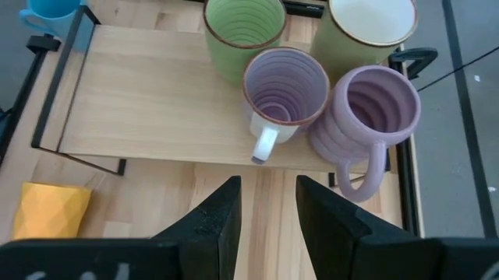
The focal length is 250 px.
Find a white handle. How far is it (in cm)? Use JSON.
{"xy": [266, 142], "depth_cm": 24.5}
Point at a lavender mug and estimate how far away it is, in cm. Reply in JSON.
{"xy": [388, 96], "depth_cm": 27.0}
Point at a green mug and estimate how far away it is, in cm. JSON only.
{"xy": [245, 22], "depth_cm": 29.0}
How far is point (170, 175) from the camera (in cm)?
45.2
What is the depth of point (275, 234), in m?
0.435
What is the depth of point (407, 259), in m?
0.044
